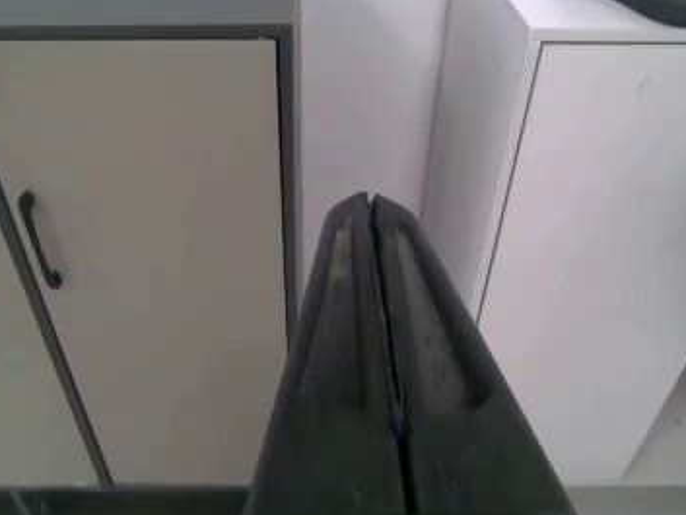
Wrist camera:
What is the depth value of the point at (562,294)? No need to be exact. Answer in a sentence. As far as I can tell, the point at (562,294) is 620mm from the camera.
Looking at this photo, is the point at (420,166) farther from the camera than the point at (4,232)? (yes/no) yes
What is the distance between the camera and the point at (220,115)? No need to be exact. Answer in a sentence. Looking through the camera, the point at (220,115) is about 461mm away.
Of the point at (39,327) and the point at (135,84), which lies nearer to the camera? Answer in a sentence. From the camera's viewpoint, the closer of the point at (39,327) and the point at (135,84) is the point at (135,84).
